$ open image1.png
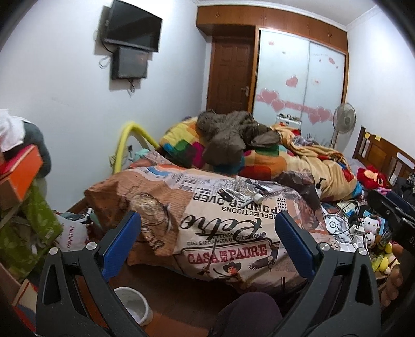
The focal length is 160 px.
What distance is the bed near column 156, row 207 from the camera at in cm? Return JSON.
{"answer_cm": 52.5}
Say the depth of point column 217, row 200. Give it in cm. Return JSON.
{"answer_cm": 59.4}
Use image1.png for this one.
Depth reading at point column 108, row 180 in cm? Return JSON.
{"answer_cm": 58.3}
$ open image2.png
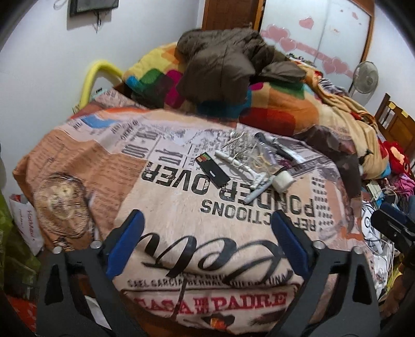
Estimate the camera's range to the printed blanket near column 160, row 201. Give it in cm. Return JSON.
{"answer_cm": 23.8}
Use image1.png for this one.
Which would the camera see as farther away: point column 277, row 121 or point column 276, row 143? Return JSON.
{"answer": "point column 277, row 121"}
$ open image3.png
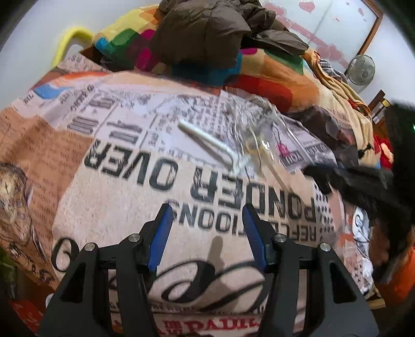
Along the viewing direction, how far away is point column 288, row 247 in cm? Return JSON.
{"answer_cm": 6.8}
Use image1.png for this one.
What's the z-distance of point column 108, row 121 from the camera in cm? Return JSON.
{"answer_cm": 113.1}
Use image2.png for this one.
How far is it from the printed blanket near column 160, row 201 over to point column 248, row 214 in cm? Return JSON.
{"answer_cm": 13.8}
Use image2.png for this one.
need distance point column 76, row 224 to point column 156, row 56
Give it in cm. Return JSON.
{"answer_cm": 70.5}
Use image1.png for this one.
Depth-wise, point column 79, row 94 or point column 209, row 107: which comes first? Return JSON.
{"answer": "point column 79, row 94"}
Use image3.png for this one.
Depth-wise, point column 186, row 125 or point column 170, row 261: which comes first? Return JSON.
{"answer": "point column 170, row 261"}
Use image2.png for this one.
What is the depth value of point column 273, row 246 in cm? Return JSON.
{"answer_cm": 20.3}
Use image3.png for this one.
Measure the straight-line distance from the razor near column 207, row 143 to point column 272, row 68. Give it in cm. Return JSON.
{"answer_cm": 29.3}
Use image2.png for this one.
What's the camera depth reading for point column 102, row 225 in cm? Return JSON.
{"answer_cm": 19.9}
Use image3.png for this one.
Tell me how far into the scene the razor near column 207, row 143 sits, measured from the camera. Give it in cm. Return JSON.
{"answer_cm": 21.0}
